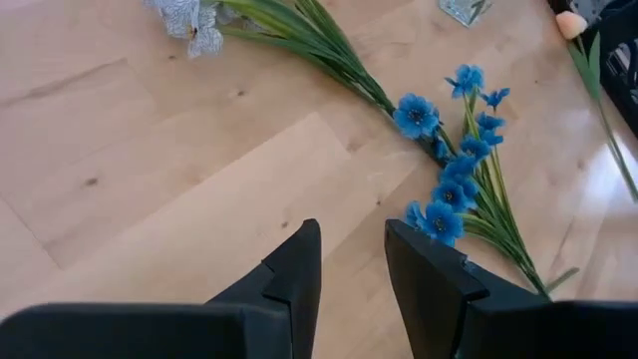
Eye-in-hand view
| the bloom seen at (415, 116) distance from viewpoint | 28.3cm |
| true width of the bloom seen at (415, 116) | 3.7cm |
